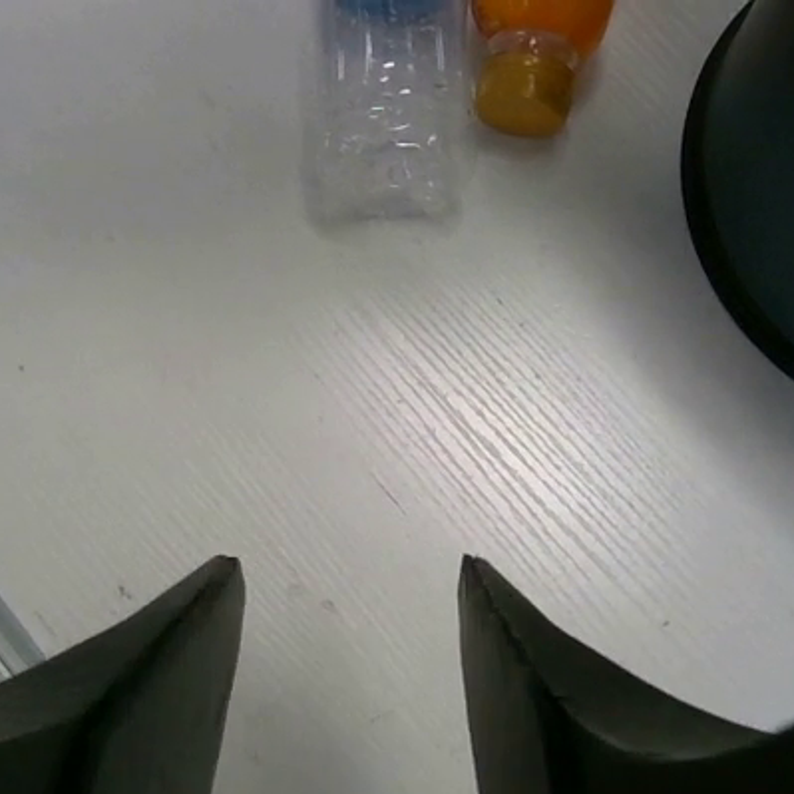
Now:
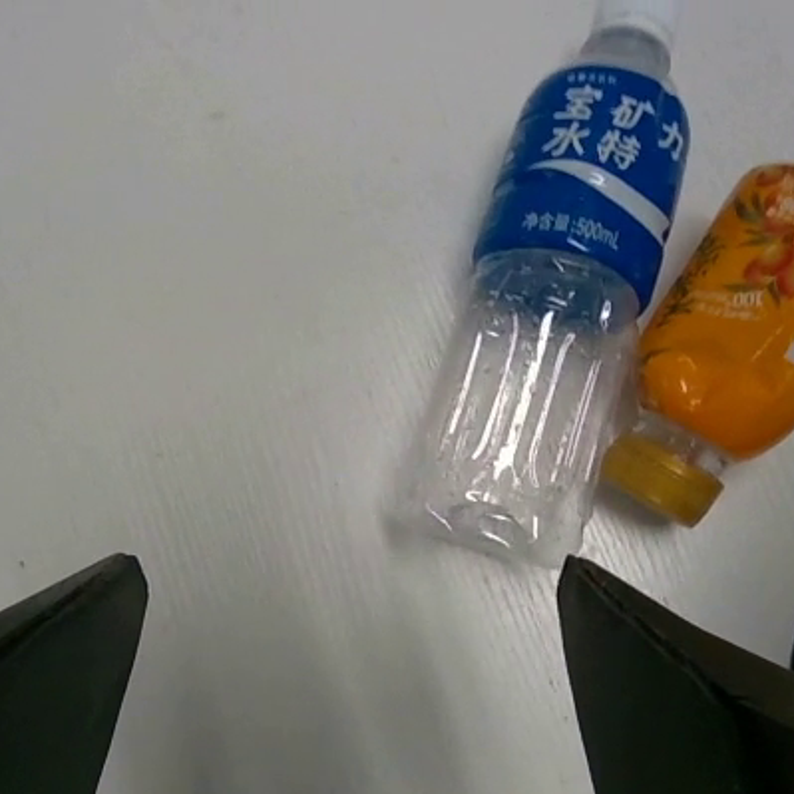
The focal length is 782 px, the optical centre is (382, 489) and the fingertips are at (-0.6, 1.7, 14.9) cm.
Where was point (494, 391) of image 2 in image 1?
[362, 42]
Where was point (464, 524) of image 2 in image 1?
[380, 191]
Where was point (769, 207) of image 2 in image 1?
out of view
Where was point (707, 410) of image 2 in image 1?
[537, 5]
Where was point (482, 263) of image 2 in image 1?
out of view
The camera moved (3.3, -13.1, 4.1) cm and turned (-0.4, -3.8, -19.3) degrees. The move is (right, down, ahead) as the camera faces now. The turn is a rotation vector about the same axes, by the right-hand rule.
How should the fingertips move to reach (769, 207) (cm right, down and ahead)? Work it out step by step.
Match in image 1: out of view, so can't triangulate
Depth by eye ≈ 24.3 cm
Right of the camera ≈ 12.2 cm
Down from the camera ≈ -8.9 cm
Offset = (right, down, depth) − fingertips = (12.2, -8.9, 24.3) − (-0.6, 1.7, 14.9) = (12.8, -10.6, 9.4) cm
Would closing now pinch that exact spot? no
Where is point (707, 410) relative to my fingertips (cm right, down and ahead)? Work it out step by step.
Match in image 1: (537, 5)
Lens distortion: small
With the camera's turn undone = (537, 5) rotated by (0.4, 3.8, 19.3) degrees = (749, 76)
Shift in y = 76 − 410 = -334 px
Pixels from centre = 76 − 489 = -413 px
Depth = (focal length × move down − pixels from centre × move ahead) / shift = (782 × (-13.1) − (-413) × 4.1) / (-334) = (-10244.2 − (-1693.3)) / (-334) = -8550.9 / (-334) = 25.6 cm
Right of the camera = (x − centre x) × depth / focal length = (707 − 382) × 25.6 / 782 = 10.6 cm
Down from the camera = (y − centre y) × depth / focal length = (410 − 489) × 25.6 / 782 = -2.6 cm
Offset = (right, down, depth) − fingertips = (10.6, -2.6, 25.6) − (-0.6, 1.7, 14.9) = (11.2, -4.3, 10.7) cm
Would closing now pinch that exact spot? no
